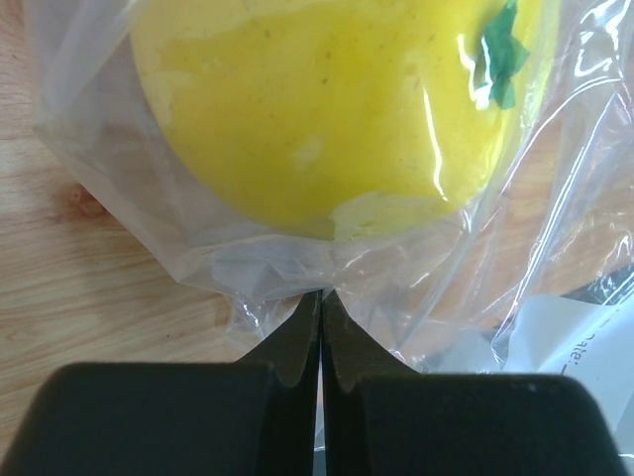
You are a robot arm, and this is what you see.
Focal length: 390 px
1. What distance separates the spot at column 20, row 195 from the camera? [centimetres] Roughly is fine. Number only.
10
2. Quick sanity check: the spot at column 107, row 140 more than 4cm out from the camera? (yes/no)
Yes
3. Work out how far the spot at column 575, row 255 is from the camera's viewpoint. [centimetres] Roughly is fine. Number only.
24
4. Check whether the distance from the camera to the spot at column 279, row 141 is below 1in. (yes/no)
No
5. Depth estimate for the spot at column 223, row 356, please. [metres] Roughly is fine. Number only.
0.14
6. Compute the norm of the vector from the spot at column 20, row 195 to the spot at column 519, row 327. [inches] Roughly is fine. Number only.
10
